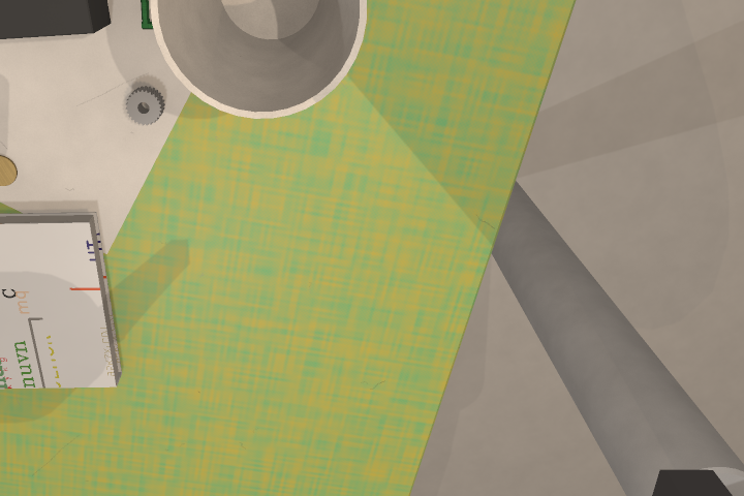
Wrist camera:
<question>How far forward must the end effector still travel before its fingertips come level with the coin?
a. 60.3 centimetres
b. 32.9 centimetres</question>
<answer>b</answer>
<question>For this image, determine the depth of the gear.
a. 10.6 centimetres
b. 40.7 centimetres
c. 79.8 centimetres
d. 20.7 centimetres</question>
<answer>b</answer>
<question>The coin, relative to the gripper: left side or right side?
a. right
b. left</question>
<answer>b</answer>
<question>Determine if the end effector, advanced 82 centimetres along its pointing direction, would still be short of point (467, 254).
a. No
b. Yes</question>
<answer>a</answer>
